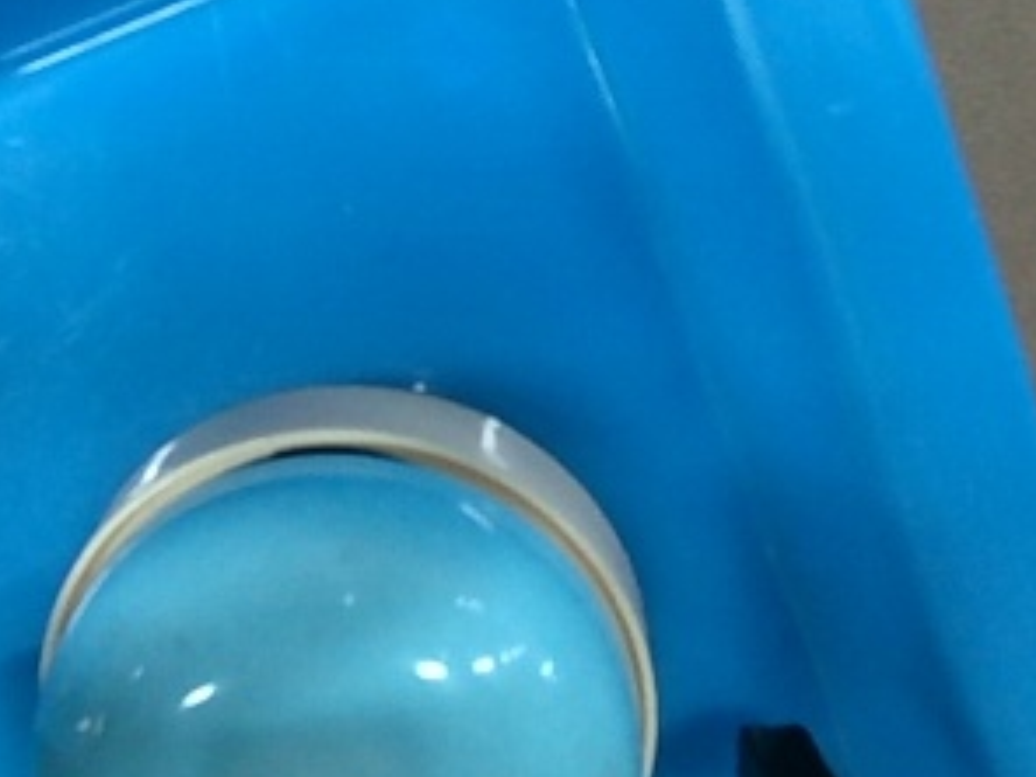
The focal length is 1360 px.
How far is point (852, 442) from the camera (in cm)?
11.7
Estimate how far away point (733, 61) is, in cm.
10.9
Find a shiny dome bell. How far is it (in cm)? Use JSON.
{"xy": [341, 768], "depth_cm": 11.2}
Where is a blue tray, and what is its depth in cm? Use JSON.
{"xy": [351, 82], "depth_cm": 13.8}
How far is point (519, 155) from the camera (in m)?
0.139
